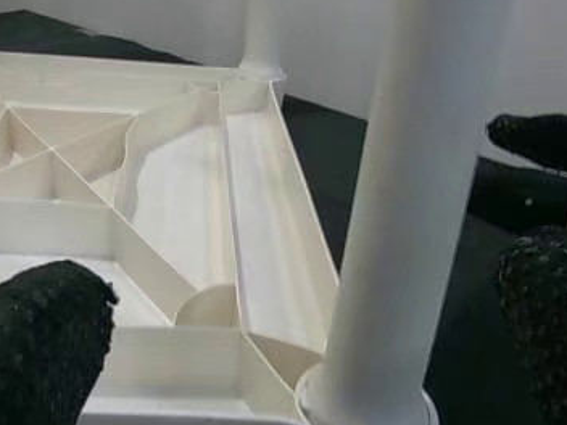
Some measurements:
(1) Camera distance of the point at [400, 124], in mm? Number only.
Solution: 185
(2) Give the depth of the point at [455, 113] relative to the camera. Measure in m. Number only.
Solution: 0.181
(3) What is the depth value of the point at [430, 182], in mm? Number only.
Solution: 188
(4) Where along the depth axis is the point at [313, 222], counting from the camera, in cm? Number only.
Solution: 35.3
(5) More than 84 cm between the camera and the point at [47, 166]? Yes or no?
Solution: no
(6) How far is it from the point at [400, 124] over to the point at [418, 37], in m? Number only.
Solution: 0.024
